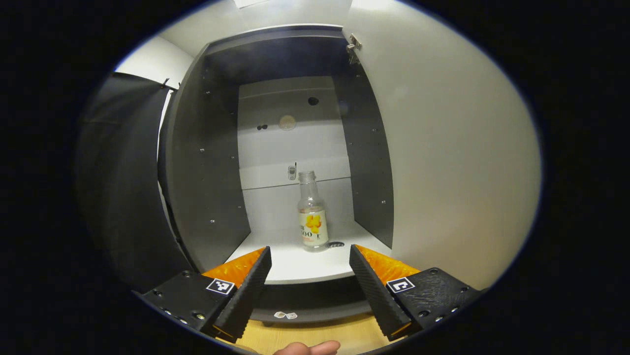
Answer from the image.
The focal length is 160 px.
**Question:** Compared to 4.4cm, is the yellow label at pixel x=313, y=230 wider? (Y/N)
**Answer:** Y

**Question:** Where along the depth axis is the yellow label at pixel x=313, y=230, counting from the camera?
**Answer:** 312mm

